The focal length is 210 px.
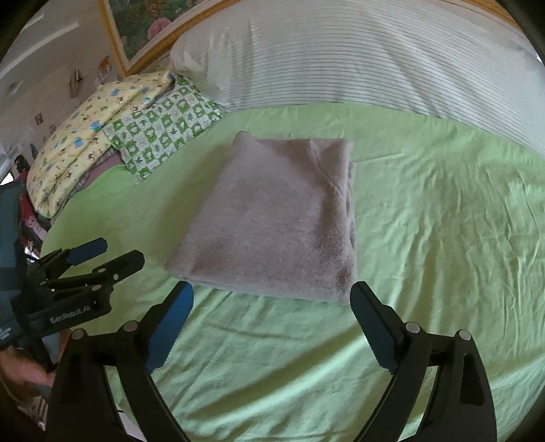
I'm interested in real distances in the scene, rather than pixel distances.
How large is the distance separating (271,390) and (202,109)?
0.662m

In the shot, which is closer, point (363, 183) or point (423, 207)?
point (423, 207)

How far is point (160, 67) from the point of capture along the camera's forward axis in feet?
1.830

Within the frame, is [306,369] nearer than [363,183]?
Yes

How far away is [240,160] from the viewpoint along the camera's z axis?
0.927 ft

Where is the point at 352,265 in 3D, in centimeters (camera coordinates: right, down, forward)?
(7.1, 4.0, 17.5)

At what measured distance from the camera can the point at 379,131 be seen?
0.346 metres

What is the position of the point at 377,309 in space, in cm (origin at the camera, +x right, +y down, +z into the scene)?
(4.8, 4.0, 8.1)

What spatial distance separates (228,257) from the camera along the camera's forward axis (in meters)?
0.206

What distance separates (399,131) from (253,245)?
0.360m

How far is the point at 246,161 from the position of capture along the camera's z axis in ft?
0.920

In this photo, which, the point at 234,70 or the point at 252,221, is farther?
the point at 234,70

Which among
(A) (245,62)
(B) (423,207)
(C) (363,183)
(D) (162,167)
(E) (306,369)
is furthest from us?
(D) (162,167)

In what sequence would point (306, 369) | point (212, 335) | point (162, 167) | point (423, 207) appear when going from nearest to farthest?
point (306, 369) → point (212, 335) → point (423, 207) → point (162, 167)

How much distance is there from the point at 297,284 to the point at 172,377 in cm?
17.2

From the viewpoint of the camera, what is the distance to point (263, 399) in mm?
137

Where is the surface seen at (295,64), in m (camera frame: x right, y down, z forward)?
(0.052, -0.354, 0.375)

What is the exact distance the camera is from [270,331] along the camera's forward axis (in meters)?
0.187

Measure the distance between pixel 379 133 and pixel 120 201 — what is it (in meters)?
0.615

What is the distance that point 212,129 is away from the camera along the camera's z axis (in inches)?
20.95

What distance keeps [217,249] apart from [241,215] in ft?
0.146

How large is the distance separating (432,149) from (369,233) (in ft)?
0.805

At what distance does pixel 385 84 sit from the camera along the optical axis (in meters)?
0.324
